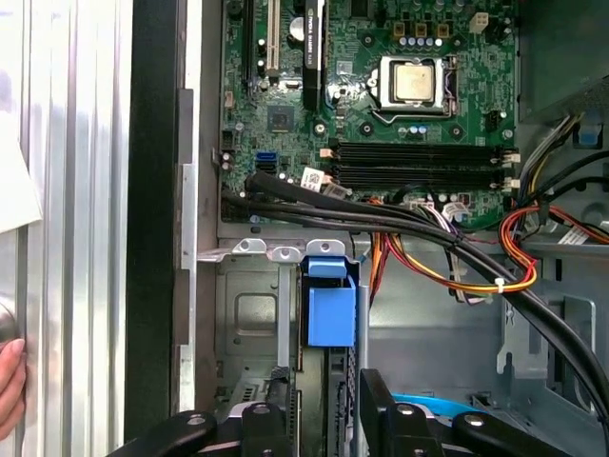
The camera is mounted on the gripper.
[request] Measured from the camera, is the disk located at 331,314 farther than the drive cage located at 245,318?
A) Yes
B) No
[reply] B
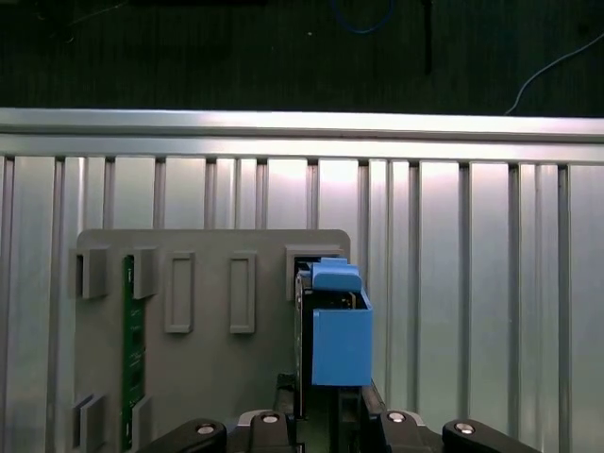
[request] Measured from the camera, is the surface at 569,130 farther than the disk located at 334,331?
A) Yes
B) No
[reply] A
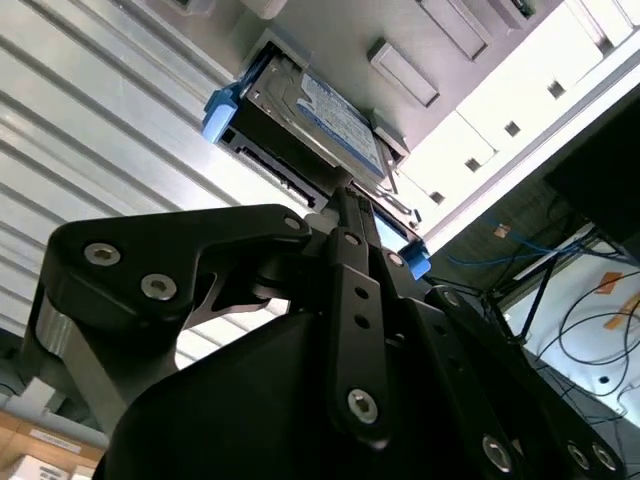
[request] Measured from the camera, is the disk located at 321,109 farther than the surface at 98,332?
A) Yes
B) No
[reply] A
